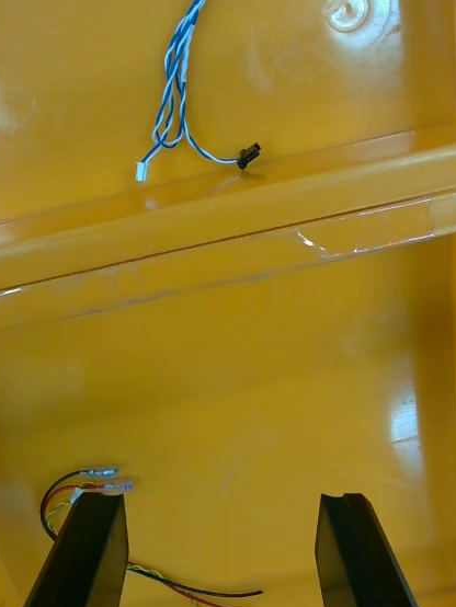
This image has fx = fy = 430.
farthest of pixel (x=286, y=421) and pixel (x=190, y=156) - pixel (x=286, y=421)
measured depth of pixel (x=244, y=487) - 26.8 cm
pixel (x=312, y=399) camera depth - 25.0 cm
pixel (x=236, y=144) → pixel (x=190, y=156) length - 2.2 cm
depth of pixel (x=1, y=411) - 24.2 cm
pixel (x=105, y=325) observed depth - 22.8 cm
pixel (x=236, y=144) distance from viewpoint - 20.1 cm
